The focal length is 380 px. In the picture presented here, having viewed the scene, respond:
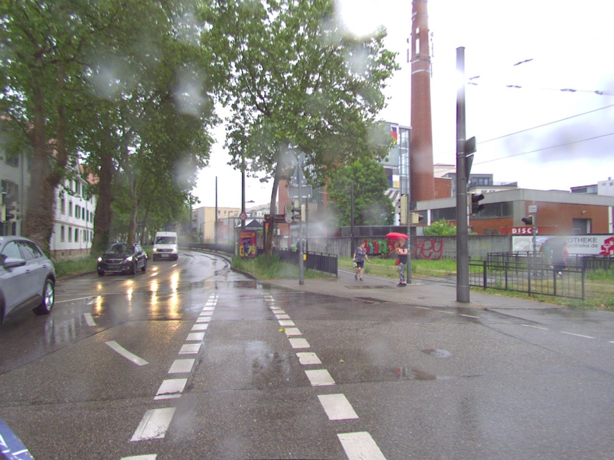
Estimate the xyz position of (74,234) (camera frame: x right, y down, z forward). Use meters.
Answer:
(-28.70, 0.50, 46.14)

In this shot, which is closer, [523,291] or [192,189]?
[523,291]

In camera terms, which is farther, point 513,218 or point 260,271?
point 513,218

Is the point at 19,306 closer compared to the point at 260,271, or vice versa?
the point at 19,306

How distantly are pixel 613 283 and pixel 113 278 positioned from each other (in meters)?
20.5

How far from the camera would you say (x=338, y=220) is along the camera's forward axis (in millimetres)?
49818

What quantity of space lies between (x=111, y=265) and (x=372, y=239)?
19546 millimetres

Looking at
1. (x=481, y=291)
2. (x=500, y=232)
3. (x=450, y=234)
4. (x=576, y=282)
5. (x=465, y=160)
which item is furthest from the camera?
(x=500, y=232)

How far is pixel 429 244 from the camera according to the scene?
26.7 m

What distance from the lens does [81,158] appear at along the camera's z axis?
33.6m

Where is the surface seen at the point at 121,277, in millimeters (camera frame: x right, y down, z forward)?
(-8766, 2199, 17809)

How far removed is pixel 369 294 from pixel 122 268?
12746mm

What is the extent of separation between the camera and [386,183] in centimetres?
5010

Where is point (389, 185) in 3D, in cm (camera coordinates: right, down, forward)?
(1141, -601, 5363)

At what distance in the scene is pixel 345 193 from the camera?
50.2 m

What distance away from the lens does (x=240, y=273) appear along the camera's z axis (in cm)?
1946

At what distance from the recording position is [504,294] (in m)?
11.8

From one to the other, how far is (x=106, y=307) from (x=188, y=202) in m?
18.2

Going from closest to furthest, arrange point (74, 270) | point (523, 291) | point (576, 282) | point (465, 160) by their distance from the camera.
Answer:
point (465, 160) → point (523, 291) → point (576, 282) → point (74, 270)

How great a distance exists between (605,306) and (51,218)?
20.0 m

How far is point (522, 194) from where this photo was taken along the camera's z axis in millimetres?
27080

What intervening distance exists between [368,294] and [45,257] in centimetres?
829

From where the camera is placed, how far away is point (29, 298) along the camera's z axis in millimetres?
6851
